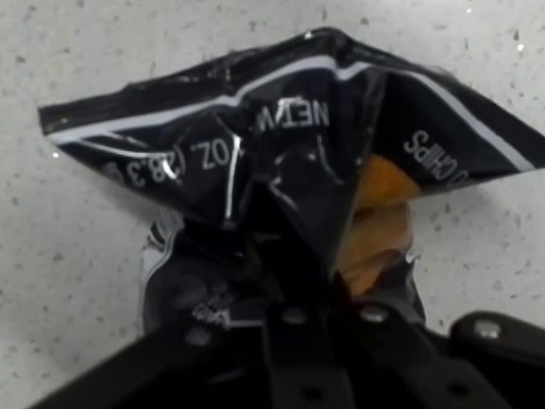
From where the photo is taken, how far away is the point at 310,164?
0.140 metres

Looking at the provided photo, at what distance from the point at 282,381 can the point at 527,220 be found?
0.500 ft

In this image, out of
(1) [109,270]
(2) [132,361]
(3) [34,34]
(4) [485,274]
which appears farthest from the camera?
(4) [485,274]

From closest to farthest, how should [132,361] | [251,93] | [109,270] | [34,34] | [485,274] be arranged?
[132,361] < [251,93] < [34,34] < [109,270] < [485,274]

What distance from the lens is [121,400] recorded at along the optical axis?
0.326 ft

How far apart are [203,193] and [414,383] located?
0.057 metres

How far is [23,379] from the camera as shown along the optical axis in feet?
0.716

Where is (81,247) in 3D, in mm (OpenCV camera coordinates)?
(-59, 14, 209)

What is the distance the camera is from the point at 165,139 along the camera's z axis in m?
0.136

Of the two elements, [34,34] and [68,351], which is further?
[68,351]

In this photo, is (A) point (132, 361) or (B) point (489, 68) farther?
(B) point (489, 68)

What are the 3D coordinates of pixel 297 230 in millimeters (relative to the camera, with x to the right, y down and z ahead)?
(5, 5, 141)

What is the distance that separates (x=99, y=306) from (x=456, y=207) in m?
0.117

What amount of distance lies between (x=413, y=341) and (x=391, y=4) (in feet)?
0.388

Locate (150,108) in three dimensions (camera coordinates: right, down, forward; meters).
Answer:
(-0.025, -0.019, 0.137)

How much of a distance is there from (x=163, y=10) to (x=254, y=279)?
9.0cm

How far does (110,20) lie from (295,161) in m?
0.084

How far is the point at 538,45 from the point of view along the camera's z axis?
0.706 ft

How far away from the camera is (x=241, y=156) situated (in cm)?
13.9

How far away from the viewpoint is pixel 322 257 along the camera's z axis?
14.0cm

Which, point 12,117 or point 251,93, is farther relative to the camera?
point 12,117

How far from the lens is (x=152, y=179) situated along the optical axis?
13.7cm

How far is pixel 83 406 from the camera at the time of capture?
3.82 inches
